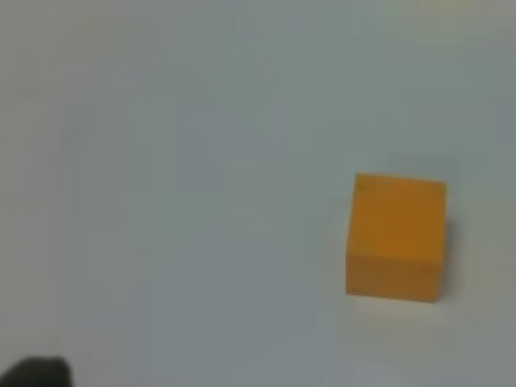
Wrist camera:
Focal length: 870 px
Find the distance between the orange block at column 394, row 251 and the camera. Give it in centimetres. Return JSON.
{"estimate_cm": 35.3}
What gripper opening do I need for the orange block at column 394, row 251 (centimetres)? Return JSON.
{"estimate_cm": 4.0}
